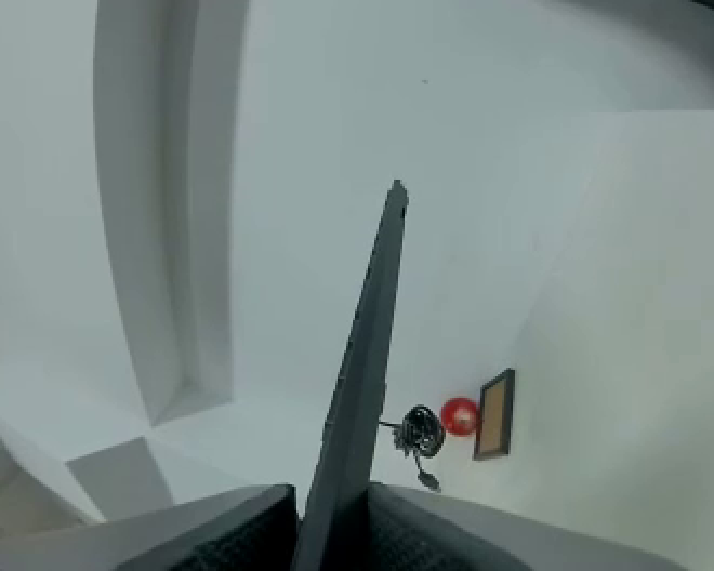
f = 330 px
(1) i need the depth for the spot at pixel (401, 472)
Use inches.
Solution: 27.5 in
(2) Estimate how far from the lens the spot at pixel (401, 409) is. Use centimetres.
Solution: 61.5 cm
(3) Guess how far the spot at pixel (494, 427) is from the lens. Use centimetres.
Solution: 45.8 cm
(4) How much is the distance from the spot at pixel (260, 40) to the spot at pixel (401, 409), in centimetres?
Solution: 65.3 cm
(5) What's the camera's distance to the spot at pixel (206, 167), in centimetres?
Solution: 45.3 cm
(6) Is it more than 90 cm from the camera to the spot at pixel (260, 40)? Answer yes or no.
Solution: no
